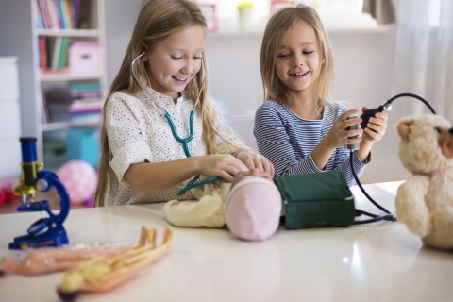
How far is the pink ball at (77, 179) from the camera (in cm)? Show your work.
Edges: (69, 161), (89, 199)
Actual size ≈ 26.1 cm
Size in the image = sqrt((89 - 69)^2 + (199 - 161)^2) = 43 px
Focal length ≈ 540 px
Depth = focal length * actual size / size in the image = 540 * 26.1 / 43 = 327.8 cm
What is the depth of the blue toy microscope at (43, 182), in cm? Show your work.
Edges: (35, 137), (31, 247)
Actual size ≈ 16.5 cm
Size in the image = sqrt((35 - 31)^2 + (247 - 137)^2) = 110 px
Depth = focal length * actual size / size in the image = 540 * 16.5 / 110 = 81.0 cm
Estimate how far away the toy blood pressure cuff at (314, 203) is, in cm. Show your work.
Edges: (282, 197), (353, 197)
Actual size ≈ 12.2 cm
Size in the image = 353 - 282 = 71 px
Depth = focal length * actual size / size in the image = 540 * 12.2 / 71 = 92.8 cm
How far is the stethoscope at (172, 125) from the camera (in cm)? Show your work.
Edges: (143, 52), (196, 187)
Actual size ≈ 34.3 cm
Size in the image = sqrt((196 - 143)^2 + (187 - 52)^2) = 145 px
Depth = focal length * actual size / size in the image = 540 * 34.3 / 145 = 127.7 cm
